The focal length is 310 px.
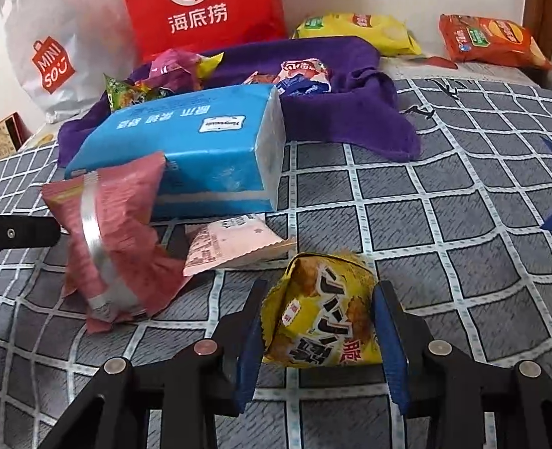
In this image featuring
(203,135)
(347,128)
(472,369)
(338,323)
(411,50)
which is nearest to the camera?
(472,369)

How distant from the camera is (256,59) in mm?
385

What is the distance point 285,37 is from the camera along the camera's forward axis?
1.294 feet

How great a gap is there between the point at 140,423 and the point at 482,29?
0.576 m

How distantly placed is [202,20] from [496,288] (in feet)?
1.518

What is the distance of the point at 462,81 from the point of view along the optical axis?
0.278 m

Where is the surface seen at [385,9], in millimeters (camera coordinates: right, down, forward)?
(173, -366, 409)

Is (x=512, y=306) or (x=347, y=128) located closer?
(x=512, y=306)

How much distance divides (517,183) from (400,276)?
12.6 centimetres

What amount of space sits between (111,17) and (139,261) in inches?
19.12

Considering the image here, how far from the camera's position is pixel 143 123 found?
19.9cm

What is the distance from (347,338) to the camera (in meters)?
0.105

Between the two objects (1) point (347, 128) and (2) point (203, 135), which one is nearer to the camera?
(2) point (203, 135)

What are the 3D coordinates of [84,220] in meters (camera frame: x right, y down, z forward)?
(-0.099, -0.001, 0.138)

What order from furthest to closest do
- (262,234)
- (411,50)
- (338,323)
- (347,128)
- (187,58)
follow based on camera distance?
(411,50) > (187,58) > (347,128) > (262,234) > (338,323)

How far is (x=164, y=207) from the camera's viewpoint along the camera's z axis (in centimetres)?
20.6

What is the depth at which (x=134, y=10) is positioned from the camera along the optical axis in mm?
356

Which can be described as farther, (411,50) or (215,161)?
(411,50)

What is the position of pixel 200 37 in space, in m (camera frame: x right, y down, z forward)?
(-0.122, -0.269, 0.387)

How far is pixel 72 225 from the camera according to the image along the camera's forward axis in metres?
0.139

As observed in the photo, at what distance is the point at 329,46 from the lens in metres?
0.354

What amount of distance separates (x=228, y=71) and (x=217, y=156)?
11.45 inches
